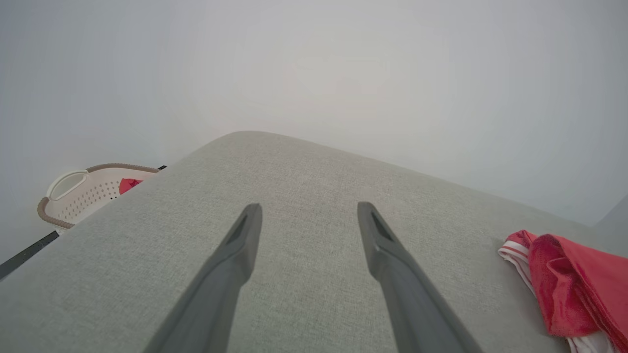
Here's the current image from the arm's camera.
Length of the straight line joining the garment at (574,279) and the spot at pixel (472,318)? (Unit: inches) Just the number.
3.6

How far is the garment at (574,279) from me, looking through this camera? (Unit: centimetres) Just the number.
18.8

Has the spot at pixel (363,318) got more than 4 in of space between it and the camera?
yes

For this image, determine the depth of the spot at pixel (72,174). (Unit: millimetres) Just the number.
573

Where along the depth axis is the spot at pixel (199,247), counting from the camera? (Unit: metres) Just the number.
0.237

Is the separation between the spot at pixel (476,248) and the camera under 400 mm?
yes

